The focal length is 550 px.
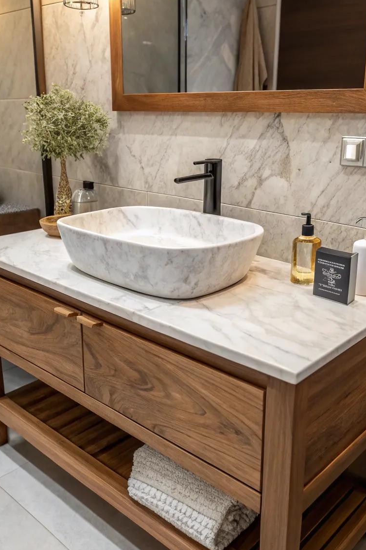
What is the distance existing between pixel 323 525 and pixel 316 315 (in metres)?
0.64

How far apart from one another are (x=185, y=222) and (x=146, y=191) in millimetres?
337

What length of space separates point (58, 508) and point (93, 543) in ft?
0.66

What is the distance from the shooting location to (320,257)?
52.1 inches

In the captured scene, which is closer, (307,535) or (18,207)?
(307,535)

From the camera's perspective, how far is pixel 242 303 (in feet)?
4.34

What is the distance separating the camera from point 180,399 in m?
1.24

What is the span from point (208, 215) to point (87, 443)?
838 millimetres

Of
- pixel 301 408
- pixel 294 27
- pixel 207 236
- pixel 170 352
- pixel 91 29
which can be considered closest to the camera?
pixel 301 408

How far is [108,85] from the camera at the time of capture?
6.85 feet

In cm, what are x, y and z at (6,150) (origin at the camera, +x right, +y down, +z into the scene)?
(-75, -53, 233)

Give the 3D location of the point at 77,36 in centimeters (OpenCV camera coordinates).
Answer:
(-42, -94, 217)

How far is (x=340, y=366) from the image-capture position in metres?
1.15

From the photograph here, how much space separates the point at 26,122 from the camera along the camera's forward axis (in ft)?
7.51

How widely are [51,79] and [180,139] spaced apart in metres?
0.82

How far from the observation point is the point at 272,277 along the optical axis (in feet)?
4.98

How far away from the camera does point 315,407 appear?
1113mm

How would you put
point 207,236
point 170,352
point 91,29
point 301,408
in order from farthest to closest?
point 91,29, point 207,236, point 170,352, point 301,408

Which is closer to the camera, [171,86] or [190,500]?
[190,500]

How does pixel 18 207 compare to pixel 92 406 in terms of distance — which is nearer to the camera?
pixel 92 406

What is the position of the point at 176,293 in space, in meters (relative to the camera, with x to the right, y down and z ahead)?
(-0.02, 0.04, 1.32)

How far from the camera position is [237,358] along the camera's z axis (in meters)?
1.07

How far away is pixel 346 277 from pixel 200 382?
43 centimetres
